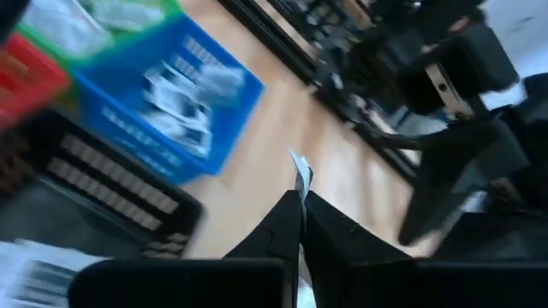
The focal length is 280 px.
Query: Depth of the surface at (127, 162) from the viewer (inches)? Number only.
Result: 6.7
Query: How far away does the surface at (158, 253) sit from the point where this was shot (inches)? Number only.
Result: 6.9
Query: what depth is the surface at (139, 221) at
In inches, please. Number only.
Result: 7.7
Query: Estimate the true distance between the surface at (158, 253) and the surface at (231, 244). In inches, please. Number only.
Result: 3.3
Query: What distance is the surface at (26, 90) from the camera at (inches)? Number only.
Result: 5.8
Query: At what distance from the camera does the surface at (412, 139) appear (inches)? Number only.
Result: 22.4
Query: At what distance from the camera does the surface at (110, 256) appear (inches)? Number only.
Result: 7.1
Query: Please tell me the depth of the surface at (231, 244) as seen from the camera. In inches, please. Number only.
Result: 9.8
